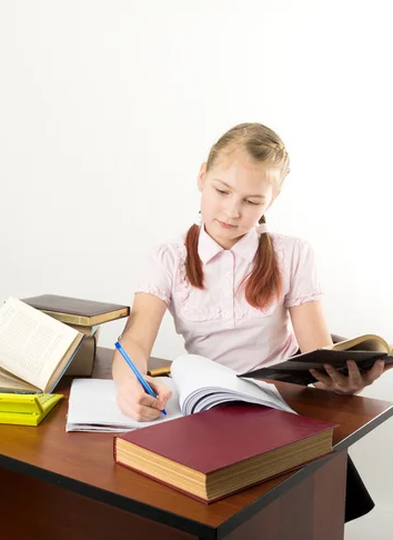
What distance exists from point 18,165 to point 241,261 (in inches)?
83.2

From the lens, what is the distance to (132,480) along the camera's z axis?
1039 mm

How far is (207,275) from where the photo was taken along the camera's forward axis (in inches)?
72.9

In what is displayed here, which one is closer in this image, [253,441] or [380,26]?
[253,441]

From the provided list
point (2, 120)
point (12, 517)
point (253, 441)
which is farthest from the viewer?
point (2, 120)

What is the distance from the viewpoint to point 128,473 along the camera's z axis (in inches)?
41.9

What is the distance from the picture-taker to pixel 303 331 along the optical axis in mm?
1842

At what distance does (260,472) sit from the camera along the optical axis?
1.02 m

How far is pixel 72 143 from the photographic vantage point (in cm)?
355

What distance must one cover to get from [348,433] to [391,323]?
1994 millimetres

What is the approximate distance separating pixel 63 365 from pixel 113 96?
227 cm

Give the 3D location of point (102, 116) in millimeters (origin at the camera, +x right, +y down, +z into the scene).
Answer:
(-448, -734, 3512)

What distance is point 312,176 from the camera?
3.25 m

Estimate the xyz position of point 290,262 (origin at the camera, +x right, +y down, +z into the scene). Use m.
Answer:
(0.24, -0.02, 1.88)

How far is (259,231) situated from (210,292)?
208 millimetres

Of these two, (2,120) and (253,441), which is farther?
(2,120)

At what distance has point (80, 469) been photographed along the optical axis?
1.08 m

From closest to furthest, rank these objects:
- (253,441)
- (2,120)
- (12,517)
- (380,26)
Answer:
1. (253,441)
2. (12,517)
3. (380,26)
4. (2,120)

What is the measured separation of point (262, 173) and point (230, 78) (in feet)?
5.73

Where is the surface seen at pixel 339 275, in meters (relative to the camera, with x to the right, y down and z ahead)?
(0.63, 0.02, 3.21)

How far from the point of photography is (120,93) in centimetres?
347

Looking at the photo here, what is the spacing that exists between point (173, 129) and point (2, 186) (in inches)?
37.0

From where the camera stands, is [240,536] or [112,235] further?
[112,235]
